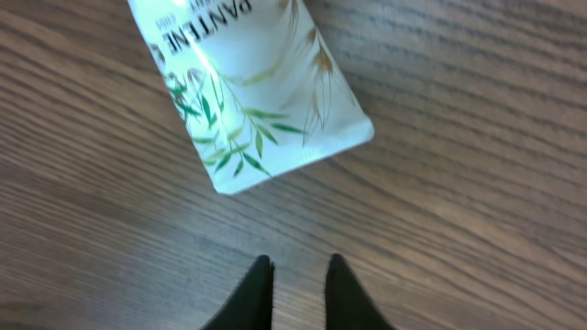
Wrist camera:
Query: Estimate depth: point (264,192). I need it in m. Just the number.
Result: 0.151
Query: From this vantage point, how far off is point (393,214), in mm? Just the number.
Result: 154
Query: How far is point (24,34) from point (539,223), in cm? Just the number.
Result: 26.0
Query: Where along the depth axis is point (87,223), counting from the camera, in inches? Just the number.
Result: 6.4
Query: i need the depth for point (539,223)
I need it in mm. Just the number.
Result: 152
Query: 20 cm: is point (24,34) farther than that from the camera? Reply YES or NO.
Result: NO
